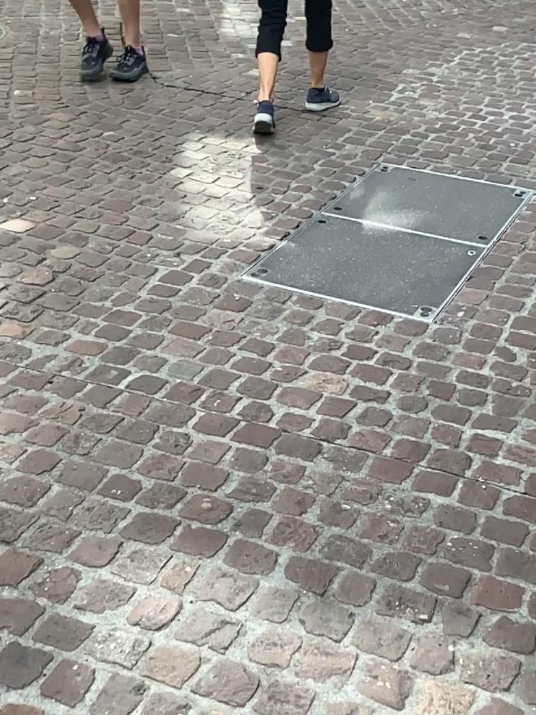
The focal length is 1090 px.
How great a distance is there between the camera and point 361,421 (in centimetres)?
271

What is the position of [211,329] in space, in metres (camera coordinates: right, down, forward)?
(-0.16, -0.08, 3.14)

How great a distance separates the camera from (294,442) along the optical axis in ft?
8.59

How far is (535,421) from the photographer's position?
2.74 meters

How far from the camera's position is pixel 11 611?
2.07 m

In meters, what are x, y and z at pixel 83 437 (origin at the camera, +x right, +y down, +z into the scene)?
(-0.44, 0.19, 2.62)

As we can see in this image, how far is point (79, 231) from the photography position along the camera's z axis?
3710mm

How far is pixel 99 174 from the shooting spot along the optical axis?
13.7 feet

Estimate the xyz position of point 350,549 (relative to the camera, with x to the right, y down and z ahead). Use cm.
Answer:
(17, 40, 227)

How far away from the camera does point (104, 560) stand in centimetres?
222

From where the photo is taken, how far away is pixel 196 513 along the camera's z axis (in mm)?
2362

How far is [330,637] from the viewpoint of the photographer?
2.03m
